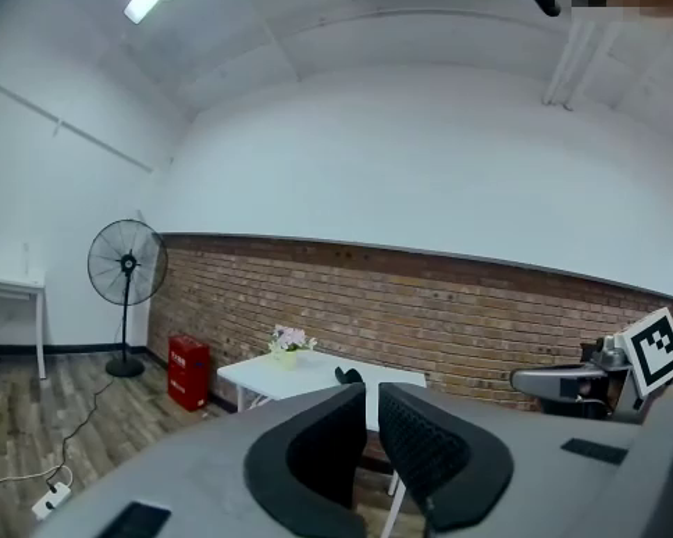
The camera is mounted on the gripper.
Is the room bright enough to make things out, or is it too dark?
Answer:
The room is bright enough to make things out clearly.
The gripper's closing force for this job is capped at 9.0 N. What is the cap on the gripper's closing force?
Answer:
The closing force is capped at 9.0 N.
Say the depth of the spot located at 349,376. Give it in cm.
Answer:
Close to 77.9 centimetres.
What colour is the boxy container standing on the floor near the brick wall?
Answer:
It is red.
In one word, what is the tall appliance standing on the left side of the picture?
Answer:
Fan
